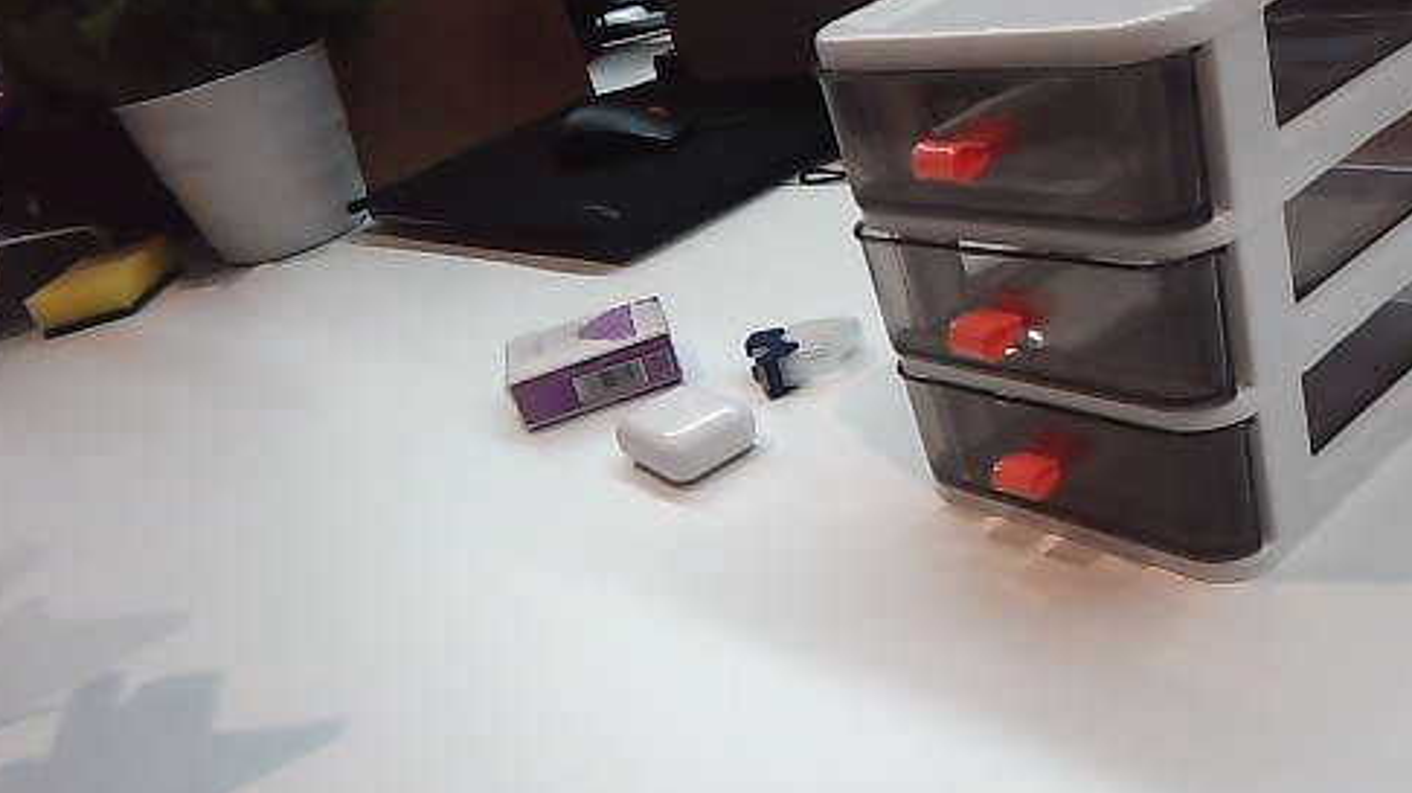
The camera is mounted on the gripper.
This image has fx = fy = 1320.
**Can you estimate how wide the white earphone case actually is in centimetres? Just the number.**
4.8

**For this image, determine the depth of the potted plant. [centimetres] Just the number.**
96.7

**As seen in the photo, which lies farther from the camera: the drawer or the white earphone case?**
white earphone case

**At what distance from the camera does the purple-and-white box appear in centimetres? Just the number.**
58.3

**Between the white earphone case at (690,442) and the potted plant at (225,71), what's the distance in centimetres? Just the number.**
67.8

